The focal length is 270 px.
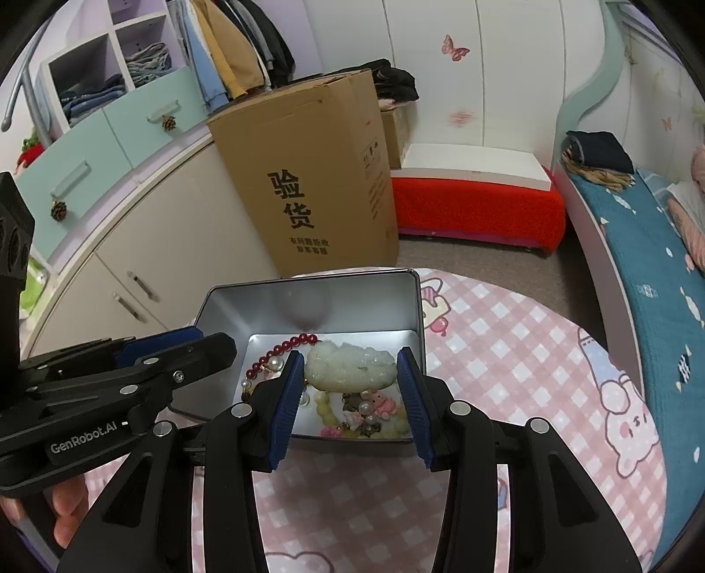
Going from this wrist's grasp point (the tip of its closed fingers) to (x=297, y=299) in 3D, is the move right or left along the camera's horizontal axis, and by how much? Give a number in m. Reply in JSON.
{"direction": "left", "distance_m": 0.036}

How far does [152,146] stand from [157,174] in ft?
0.44

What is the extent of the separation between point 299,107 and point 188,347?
644 millimetres

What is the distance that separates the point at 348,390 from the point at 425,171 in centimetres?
109.4

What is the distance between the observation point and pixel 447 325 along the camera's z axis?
0.653 ft

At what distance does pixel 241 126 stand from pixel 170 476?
818mm

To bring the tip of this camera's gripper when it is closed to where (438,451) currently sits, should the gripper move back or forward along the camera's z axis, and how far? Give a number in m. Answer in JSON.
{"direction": "back", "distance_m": 0.067}

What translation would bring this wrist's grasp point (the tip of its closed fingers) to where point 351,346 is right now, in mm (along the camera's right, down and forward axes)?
(1, -11, 1)

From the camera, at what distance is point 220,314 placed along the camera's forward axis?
0.19m

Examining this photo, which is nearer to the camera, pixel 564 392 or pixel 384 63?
pixel 564 392

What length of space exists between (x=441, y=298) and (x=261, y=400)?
172mm

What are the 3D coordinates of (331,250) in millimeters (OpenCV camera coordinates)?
(-59, -149, 945)

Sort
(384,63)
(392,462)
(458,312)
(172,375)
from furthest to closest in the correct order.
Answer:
(384,63)
(458,312)
(392,462)
(172,375)

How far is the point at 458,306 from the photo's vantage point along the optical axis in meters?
0.21

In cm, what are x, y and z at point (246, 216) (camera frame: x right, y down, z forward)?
(-38.0, -28.8, 93.9)

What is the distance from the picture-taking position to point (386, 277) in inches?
6.16

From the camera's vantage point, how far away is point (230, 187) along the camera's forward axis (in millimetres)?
834

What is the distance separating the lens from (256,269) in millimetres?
1053

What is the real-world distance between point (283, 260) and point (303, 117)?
0.61 metres

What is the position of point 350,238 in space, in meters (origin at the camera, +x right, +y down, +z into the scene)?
(0.008, -0.178, 0.878)

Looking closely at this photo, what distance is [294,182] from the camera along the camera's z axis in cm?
75.2

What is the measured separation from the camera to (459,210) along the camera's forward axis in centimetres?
104.3

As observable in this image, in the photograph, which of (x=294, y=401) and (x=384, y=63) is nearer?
(x=294, y=401)

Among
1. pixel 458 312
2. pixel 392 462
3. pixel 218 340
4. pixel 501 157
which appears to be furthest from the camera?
pixel 501 157

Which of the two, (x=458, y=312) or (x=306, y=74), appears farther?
(x=306, y=74)

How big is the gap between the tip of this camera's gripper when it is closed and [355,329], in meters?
0.08

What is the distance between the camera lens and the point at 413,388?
3.56 inches
